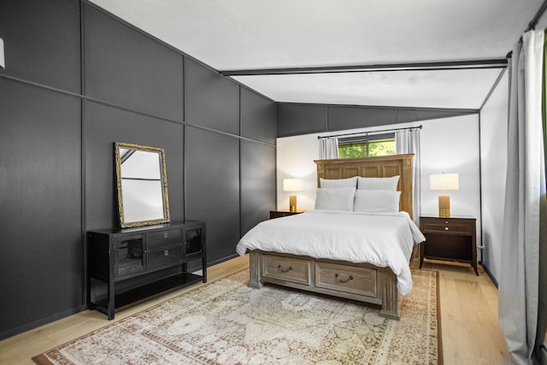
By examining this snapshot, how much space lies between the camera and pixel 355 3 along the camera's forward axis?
2125mm

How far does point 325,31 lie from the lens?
2.64 m

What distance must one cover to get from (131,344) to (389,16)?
318 cm

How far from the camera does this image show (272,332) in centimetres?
227

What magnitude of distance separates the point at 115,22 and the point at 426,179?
15.6 feet

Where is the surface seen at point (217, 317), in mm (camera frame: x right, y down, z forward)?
(-500, 1206, 2545)

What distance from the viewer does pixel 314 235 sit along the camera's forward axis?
9.53 feet

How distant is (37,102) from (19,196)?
2.69ft

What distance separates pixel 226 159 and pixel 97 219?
213 centimetres

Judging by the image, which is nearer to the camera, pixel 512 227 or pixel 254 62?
pixel 512 227

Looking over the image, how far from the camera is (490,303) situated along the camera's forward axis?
9.09ft

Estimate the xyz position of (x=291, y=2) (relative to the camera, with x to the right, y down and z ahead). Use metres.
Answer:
(0.15, -1.46, 2.31)

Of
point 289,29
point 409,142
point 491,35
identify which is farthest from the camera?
point 409,142

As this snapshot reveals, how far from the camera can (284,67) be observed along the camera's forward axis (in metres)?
3.93

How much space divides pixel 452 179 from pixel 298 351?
131 inches

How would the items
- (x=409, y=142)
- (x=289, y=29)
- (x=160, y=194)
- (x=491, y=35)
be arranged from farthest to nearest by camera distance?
(x=409, y=142)
(x=160, y=194)
(x=289, y=29)
(x=491, y=35)

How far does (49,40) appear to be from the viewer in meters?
2.55

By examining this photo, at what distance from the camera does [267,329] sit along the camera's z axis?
233cm

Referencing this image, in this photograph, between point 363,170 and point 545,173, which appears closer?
point 545,173

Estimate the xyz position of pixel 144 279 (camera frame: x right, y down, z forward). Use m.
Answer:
(-1.49, 1.12, 3.29)

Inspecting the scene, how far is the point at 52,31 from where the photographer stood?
2572 millimetres

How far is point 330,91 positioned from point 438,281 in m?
3.14
